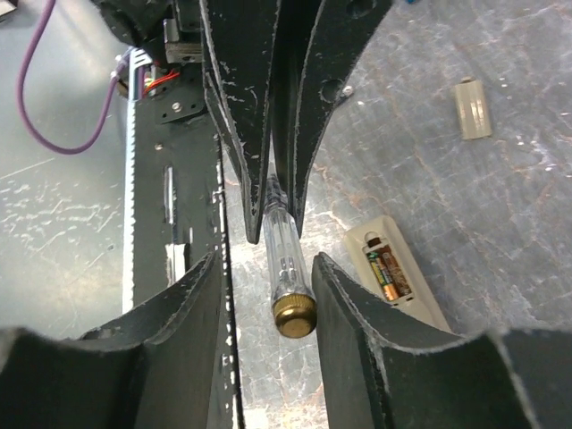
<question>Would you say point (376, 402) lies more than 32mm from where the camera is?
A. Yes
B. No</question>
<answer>A</answer>
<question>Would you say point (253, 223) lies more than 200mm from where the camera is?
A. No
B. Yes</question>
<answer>A</answer>
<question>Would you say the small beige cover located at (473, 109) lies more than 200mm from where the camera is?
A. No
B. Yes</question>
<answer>B</answer>
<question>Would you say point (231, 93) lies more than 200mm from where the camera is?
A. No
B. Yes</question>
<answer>A</answer>
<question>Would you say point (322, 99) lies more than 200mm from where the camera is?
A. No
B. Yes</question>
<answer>A</answer>
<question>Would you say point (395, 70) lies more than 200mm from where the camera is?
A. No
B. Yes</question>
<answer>B</answer>
